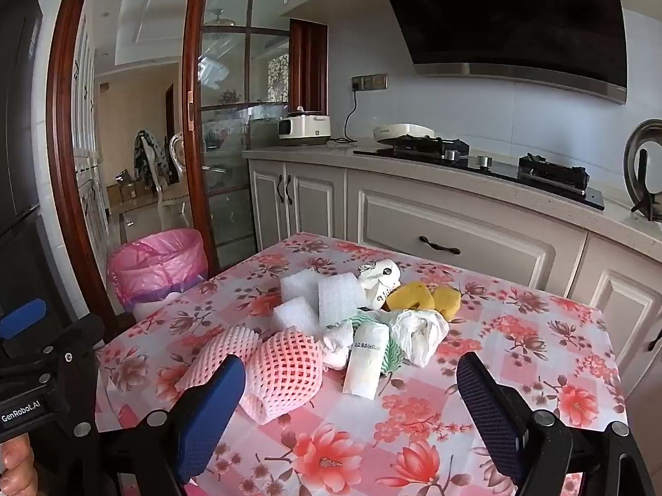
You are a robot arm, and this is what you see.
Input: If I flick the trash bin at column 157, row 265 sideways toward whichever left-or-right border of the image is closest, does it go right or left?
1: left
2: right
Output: 1: left
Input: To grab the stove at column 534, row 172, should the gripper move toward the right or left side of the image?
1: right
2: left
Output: 1: right
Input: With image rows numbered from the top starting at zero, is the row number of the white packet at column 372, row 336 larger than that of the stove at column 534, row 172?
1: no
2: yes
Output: 2: yes
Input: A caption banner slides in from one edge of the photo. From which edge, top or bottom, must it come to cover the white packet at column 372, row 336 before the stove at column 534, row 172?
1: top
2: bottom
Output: 2: bottom
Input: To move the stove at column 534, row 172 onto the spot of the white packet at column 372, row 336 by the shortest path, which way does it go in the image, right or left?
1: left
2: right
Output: 1: left
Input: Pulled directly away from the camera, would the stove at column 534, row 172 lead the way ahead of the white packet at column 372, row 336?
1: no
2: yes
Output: 2: yes
